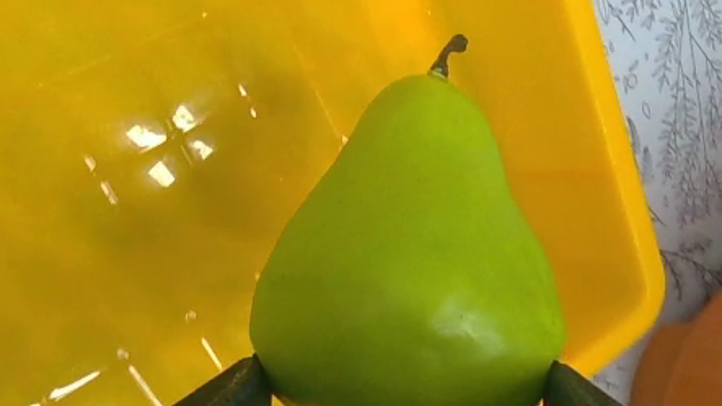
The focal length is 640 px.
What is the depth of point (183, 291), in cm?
21.4
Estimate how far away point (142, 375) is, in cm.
21.3
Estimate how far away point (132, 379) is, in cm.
21.1
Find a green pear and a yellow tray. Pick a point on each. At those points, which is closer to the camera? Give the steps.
Green pear: pixel (408, 287), depth ~ 12.0 cm
Yellow tray: pixel (98, 100), depth ~ 19.2 cm
Compare the depths: 12.0 < 19.2
Closer: green pear
